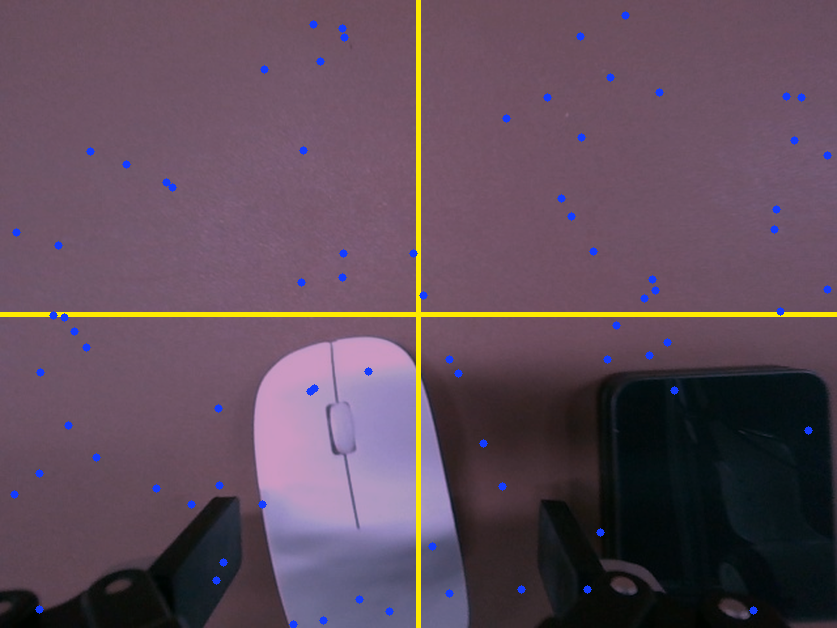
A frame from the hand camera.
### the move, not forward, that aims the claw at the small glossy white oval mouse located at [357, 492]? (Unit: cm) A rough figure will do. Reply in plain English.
Slide 1cm to the left and 1cm up.

